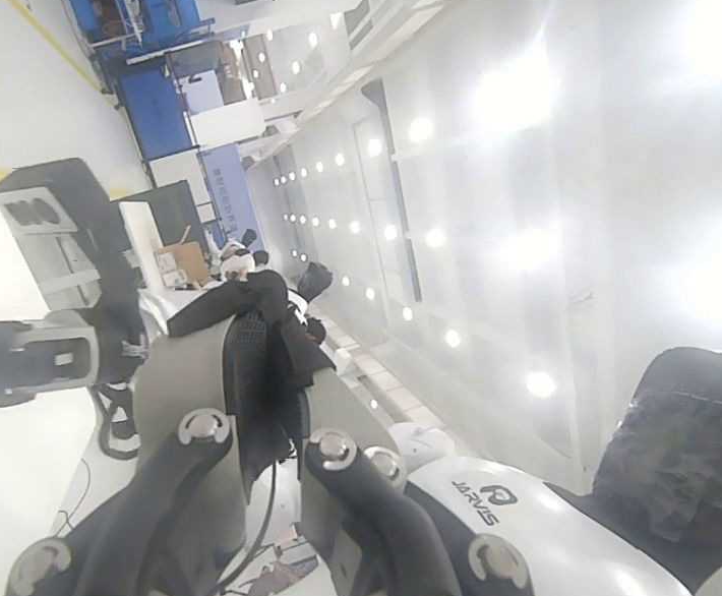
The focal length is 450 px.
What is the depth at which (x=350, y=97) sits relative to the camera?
723.6 centimetres

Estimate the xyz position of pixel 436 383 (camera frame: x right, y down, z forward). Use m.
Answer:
(0.967, 1.259, 6.623)

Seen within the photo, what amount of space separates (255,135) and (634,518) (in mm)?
7056

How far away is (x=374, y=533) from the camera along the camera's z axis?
0.076 meters

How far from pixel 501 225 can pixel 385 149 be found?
231.5 centimetres

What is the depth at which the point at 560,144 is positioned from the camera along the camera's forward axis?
4707 millimetres

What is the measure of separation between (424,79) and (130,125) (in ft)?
12.664

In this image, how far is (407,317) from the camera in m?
7.205

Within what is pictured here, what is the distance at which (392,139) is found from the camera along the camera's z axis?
6905 millimetres

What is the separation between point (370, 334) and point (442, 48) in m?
4.040

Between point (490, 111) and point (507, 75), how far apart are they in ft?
1.171

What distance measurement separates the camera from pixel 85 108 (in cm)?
422.5

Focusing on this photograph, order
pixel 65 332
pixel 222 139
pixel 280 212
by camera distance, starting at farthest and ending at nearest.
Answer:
1. pixel 280 212
2. pixel 222 139
3. pixel 65 332

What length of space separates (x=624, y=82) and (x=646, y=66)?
0.556 feet

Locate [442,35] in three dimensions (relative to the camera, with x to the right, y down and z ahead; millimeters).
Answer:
(824, -2979, 5737)

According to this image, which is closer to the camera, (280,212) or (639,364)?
(639,364)

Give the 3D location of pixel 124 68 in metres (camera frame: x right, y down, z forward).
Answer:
(-3.011, -2.844, 5.438)

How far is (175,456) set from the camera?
8.3cm

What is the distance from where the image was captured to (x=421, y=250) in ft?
22.410

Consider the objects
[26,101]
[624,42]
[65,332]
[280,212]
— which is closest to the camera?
[65,332]

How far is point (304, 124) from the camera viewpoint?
7.323 metres

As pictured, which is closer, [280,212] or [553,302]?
[553,302]

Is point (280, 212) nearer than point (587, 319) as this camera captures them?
No
